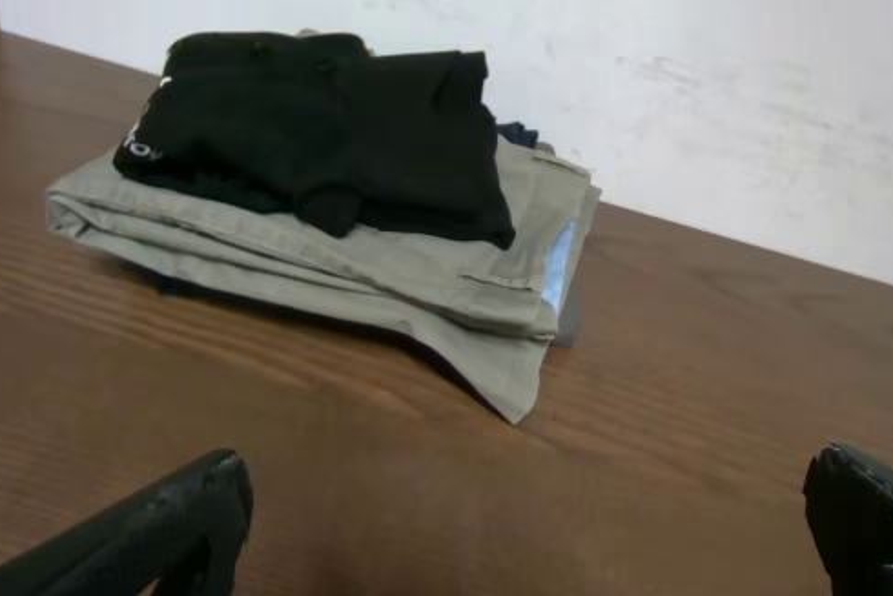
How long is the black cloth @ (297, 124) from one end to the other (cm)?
20.2 cm or so.

